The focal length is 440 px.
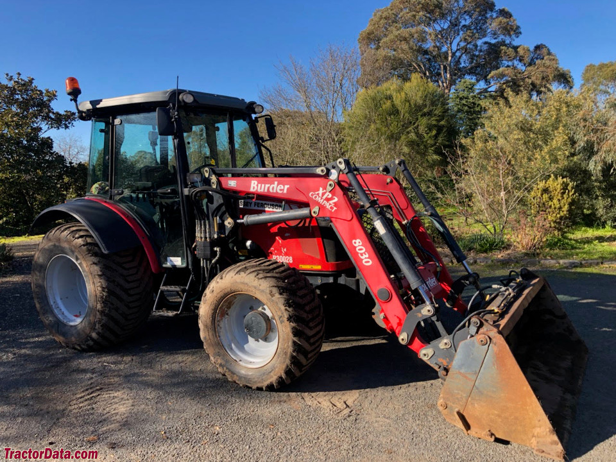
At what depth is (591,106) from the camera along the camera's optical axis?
11.8 metres

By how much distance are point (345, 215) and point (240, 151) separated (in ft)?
6.38

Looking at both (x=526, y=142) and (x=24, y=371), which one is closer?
(x=24, y=371)

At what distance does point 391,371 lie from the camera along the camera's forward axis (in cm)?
388

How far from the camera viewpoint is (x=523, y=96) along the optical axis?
13680 millimetres

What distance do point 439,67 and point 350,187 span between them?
28128 mm

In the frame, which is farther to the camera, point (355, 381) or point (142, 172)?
point (142, 172)

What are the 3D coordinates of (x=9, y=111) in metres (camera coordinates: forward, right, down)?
(11.95, -8.09, -3.25)

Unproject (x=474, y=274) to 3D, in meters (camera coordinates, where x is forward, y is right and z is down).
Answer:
(4.12, 1.56, 0.40)

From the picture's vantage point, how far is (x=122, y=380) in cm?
381

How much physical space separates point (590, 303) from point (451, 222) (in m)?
6.33

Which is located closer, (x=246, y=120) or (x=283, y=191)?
(x=283, y=191)

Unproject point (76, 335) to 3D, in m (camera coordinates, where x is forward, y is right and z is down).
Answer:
(4.36, -2.29, 1.03)

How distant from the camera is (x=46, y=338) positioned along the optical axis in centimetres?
487

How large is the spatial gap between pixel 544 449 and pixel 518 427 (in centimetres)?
17

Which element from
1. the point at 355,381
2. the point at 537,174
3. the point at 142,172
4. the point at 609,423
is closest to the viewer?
the point at 609,423

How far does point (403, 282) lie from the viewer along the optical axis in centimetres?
364

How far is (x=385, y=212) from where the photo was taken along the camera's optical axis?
437cm

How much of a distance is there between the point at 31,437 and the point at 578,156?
12.9m

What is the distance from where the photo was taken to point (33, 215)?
518 inches

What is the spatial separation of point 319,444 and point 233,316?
1357mm

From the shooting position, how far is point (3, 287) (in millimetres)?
7211

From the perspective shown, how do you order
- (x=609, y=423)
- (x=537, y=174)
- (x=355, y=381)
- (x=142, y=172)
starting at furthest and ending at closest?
(x=537, y=174), (x=142, y=172), (x=355, y=381), (x=609, y=423)
